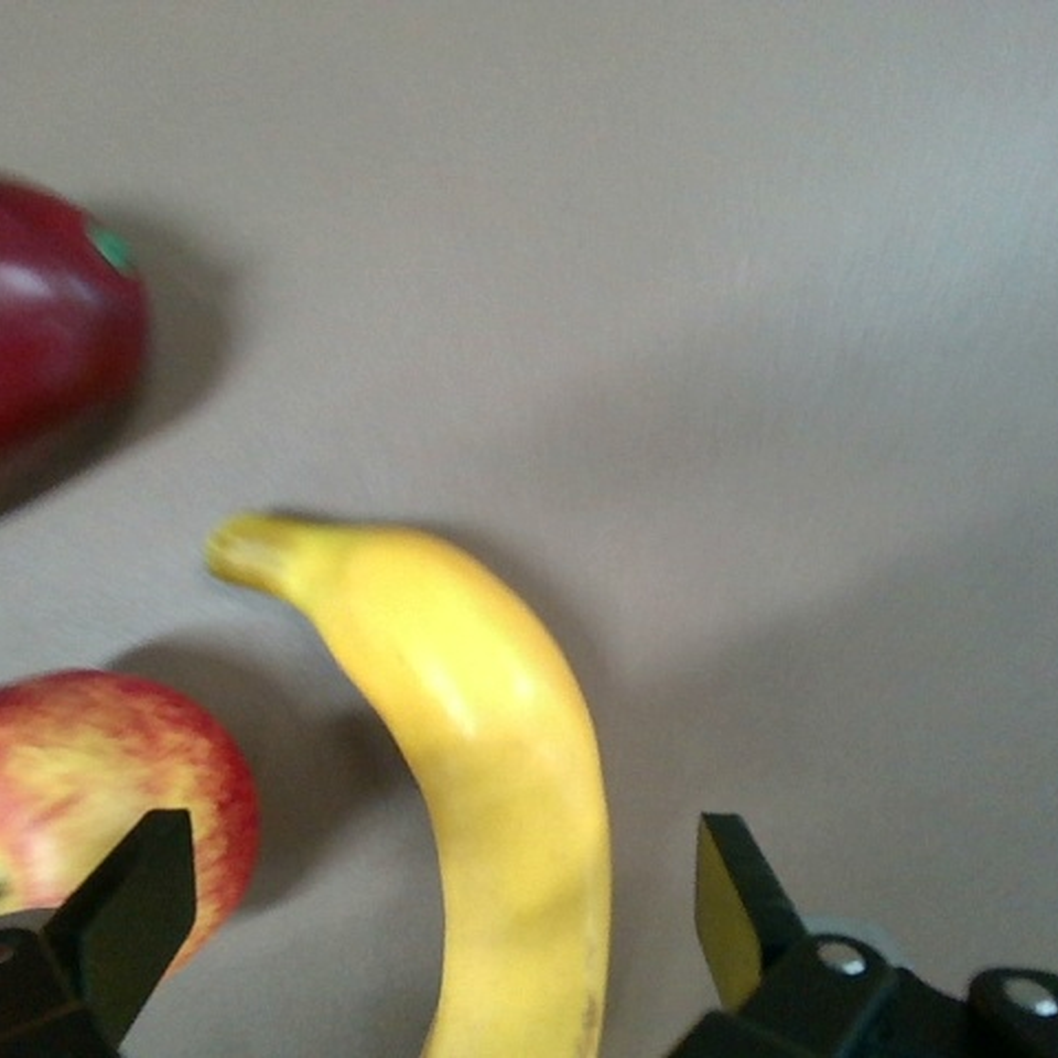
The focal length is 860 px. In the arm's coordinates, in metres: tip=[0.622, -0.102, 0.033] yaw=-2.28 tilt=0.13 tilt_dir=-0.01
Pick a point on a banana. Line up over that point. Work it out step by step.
Banana: pixel (481, 752)
Spot straight below the gripper: (448, 853)
Gap right in the picture: about 0.007 m
Gap up in the picture: about 0.021 m
Picture right, in the arm's axes = (cos(yaw), sin(yaw)) = (cos(-2.28), sin(-2.28)) = (-0.651, -0.759)
Picture up, in the arm's axes = (-sin(yaw), cos(yaw)) = (0.759, -0.651)
Move = gap right * picture right + gap up * picture up = 0.007 * (-0.651, -0.759) + 0.021 * (0.759, -0.651) = (0.011, -0.019) m
New position = tip + move = (0.622, -0.102) + (0.011, -0.019) = (0.633, -0.121) m
Length of the move = sqrt(0.011^2 + (-0.019)^2) = 0.022 m
Lined up before the move (within 0.02 m)? 0.022 >= 0.02, so no
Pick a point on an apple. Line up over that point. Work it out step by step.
Apple: pixel (18, 805)
Spot straight below the gripper: (448, 853)
Gap right in the picture: about -0.069 m
Gap up in the picture: about 0.017 m
Picture right, in the arm's axes = (cos(yaw), sin(yaw)) = (cos(-2.28), sin(-2.28)) = (-0.651, -0.759)
Picture up, in the arm's axes = (-sin(yaw), cos(yaw)) = (0.759, -0.651)
Move = gap right * picture right + gap up * picture up = -0.069 * (-0.651, -0.759) + 0.017 * (0.759, -0.651) = (0.058, 0.041) m
New position = tip + move = (0.622, -0.102) + (0.058, 0.041) = (0.680, -0.061) m
Length of the move = sqrt(0.058^2 + 0.041^2) = 0.071 m
Lined up before the move (within 0.02 m)? 0.071 >= 0.02, so no
